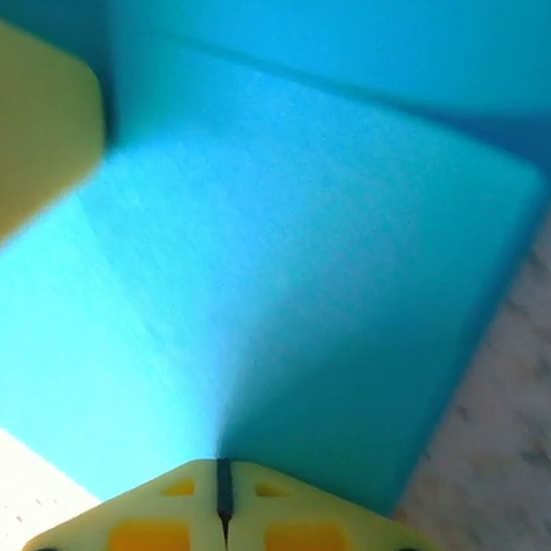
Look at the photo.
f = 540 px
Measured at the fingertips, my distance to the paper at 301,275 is 0.044 m.
